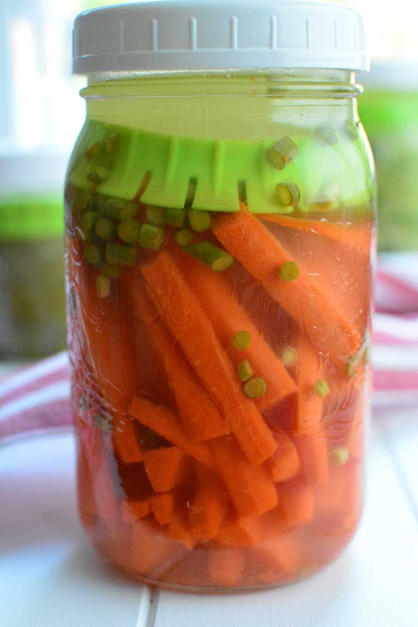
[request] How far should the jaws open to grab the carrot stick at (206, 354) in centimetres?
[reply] About 1.0 centimeters.
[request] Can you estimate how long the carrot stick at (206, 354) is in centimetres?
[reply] About 6.9 centimeters.
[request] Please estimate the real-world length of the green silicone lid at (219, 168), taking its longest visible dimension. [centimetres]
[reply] About 8.8 centimeters.
